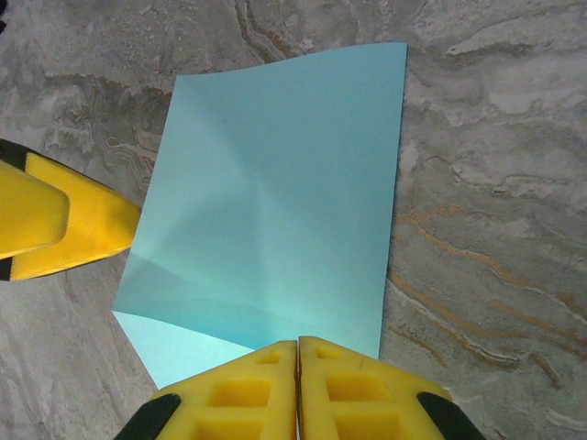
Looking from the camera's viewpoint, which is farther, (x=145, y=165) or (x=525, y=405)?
(x=145, y=165)

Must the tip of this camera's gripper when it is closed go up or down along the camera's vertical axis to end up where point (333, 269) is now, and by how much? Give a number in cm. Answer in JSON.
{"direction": "up", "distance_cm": 1.9}

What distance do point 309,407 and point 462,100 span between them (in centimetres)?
9.1

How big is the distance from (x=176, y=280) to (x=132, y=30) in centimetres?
18.2

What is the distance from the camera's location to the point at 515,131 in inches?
3.70

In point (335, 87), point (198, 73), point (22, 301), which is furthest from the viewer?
point (22, 301)

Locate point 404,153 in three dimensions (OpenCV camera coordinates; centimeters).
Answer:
(3.4, -2.1, 11.2)

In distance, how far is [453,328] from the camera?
9.8cm

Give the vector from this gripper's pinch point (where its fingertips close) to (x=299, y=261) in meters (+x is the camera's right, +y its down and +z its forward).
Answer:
(0.001, -0.021, 0.034)

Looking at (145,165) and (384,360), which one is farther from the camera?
(145,165)

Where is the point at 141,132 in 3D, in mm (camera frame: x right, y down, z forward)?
(-90, -52, 209)

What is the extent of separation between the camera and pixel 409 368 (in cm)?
10.3

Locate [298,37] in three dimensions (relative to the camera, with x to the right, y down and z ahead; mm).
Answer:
(2, -74, 144)

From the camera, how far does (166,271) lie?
0.480ft

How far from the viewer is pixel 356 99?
0.405 feet

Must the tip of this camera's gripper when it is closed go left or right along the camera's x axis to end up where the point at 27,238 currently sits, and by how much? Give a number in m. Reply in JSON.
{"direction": "left", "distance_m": 0.073}

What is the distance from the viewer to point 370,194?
0.116 metres

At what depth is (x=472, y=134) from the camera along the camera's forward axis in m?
0.100

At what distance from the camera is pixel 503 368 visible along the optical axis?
9.0 cm

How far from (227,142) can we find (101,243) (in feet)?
0.232

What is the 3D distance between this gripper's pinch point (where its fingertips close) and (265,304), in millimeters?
39

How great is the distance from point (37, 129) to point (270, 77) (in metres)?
0.284

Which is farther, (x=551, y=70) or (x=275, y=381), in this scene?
(x=551, y=70)

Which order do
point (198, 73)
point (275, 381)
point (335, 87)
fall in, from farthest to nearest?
point (198, 73), point (335, 87), point (275, 381)

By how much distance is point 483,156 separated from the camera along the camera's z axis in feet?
0.321

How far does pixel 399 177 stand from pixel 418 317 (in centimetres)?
4.3

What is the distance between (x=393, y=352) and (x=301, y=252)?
0.145ft
